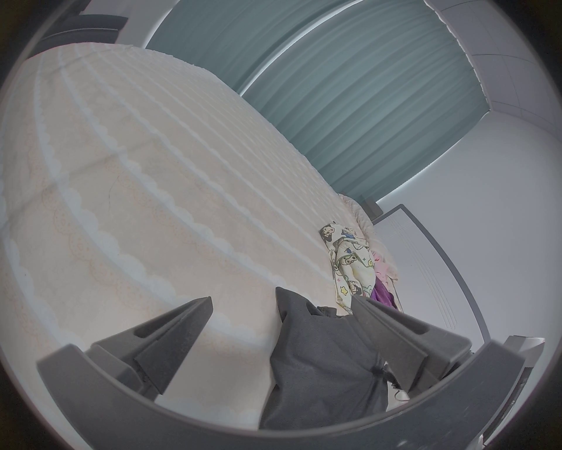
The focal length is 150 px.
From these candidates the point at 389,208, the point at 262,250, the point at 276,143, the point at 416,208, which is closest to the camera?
the point at 262,250

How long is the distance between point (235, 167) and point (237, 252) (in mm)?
184

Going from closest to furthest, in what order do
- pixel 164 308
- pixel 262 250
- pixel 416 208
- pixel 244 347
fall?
pixel 164 308, pixel 244 347, pixel 262 250, pixel 416 208

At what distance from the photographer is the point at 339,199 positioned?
108.6cm

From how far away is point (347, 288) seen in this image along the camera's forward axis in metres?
0.305

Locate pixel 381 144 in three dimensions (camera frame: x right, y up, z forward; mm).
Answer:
(980, 783, 1204)

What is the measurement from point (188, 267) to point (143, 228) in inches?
2.14

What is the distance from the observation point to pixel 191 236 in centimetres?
14.3

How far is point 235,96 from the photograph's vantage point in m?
0.745

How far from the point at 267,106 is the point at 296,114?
0.912ft

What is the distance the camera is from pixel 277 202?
0.324 meters

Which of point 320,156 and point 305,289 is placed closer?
point 305,289

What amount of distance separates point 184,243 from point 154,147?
14.8 cm

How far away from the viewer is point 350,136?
3.990 feet

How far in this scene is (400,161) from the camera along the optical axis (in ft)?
4.131

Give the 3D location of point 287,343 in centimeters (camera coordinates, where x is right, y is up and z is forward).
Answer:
(0.7, -11.3, 12.3)

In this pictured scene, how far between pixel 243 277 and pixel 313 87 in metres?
1.536

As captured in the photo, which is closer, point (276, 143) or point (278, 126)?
point (276, 143)

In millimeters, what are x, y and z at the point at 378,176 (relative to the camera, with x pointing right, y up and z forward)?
(1051, 519, 1409)

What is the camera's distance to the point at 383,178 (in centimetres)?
141.4

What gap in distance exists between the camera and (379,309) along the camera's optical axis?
0.067 meters

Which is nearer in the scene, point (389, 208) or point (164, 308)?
point (164, 308)

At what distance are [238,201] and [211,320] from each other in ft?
0.560
